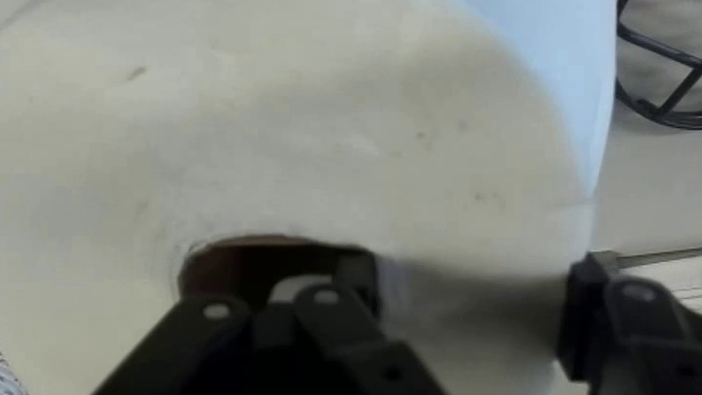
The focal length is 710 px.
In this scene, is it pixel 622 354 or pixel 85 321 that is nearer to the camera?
pixel 622 354

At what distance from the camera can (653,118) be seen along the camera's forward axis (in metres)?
0.545

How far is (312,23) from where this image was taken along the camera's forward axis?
12.1cm

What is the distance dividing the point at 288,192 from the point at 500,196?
0.040m

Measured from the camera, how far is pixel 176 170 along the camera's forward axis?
0.137 meters

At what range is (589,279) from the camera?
0.141 m

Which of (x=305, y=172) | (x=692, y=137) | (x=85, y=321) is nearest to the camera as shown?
(x=305, y=172)

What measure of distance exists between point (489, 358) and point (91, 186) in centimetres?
8.9

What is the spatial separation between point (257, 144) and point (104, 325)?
0.059 m

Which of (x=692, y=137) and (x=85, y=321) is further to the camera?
(x=692, y=137)

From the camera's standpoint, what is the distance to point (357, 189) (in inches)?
5.31

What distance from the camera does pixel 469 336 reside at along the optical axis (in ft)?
0.486

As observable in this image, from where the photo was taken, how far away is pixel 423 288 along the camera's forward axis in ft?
0.473

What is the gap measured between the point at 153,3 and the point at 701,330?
0.109m

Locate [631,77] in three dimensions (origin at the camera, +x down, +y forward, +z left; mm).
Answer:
(-92, 546, -213)

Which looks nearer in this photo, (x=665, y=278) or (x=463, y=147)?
(x=463, y=147)

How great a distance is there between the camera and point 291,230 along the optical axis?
14.1 centimetres

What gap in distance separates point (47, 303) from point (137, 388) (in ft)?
0.223

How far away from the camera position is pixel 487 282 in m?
0.142

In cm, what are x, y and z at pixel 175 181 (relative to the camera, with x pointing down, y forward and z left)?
(-0.3, 13.8, 3.5)

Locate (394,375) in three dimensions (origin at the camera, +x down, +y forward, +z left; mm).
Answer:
(24, 98, -6)

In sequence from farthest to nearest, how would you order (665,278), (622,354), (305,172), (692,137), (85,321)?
1. (665,278)
2. (692,137)
3. (85,321)
4. (305,172)
5. (622,354)
